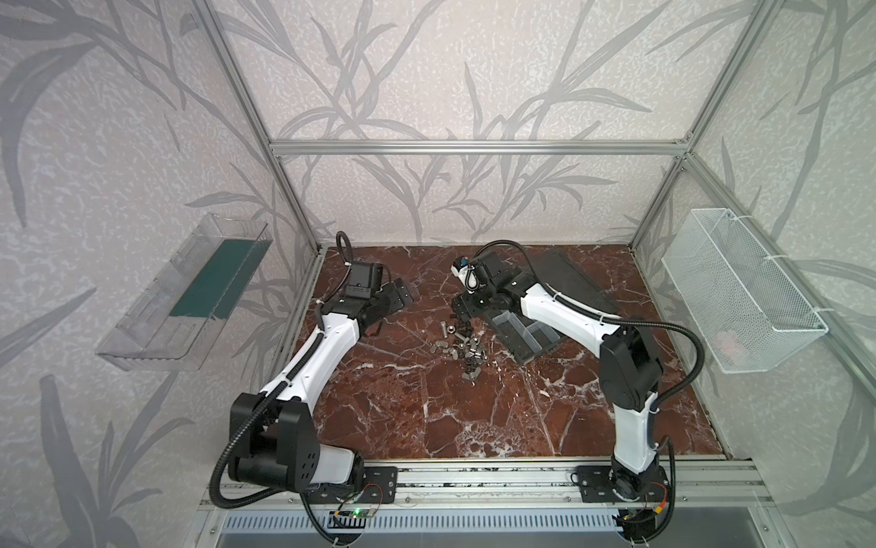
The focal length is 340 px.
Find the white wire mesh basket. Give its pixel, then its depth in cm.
(762, 327), 61.5 cm
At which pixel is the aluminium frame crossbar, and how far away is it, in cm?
(296, 145), 96.2 cm
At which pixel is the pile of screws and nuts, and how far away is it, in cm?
(461, 344), 96.9 cm
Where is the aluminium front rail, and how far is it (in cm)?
(415, 486), 76.6 cm
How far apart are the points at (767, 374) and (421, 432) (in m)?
0.796
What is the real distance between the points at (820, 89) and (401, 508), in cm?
118.6
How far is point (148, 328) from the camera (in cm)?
61.3
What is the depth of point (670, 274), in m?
0.898
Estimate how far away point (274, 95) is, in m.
0.869
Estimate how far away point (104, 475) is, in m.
0.542
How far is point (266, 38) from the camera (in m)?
0.772
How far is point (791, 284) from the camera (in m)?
0.657
